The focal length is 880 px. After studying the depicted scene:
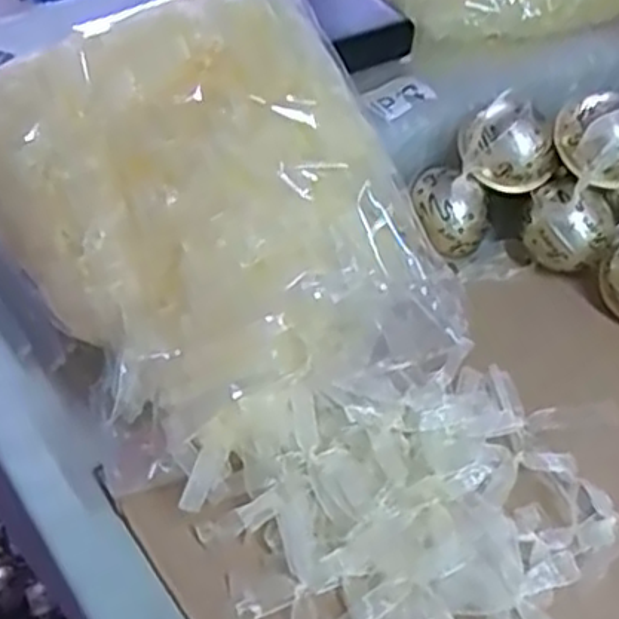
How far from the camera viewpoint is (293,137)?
1.424 feet

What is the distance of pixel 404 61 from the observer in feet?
1.909

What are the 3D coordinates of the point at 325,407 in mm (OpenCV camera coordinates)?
(8, 49, 440)

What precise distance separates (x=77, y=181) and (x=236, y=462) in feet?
0.510

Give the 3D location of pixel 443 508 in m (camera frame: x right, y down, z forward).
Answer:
(0.062, 0.093, 0.417)

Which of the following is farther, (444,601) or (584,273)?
(584,273)

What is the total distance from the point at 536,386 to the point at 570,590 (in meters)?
0.122

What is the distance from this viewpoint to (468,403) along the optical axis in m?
0.461

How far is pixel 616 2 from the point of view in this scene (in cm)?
59.0

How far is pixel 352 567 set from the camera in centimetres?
39.9

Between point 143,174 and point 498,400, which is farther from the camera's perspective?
point 498,400

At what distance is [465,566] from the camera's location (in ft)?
1.308

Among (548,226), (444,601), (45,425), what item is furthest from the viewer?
(548,226)

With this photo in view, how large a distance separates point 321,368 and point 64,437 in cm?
13.7

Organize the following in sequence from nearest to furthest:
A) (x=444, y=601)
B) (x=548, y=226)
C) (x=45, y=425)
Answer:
(x=444, y=601) → (x=45, y=425) → (x=548, y=226)

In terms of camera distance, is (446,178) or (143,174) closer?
(143,174)

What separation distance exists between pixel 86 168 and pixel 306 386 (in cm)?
15.1

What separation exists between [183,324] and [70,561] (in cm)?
12.3

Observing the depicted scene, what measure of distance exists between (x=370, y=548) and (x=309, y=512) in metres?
0.034

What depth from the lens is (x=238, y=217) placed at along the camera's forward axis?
1.323ft

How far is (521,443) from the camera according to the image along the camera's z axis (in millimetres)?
458

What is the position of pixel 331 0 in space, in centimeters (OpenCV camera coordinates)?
(1.5, -20.9, 59.0)

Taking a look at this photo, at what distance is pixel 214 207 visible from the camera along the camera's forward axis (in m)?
0.402
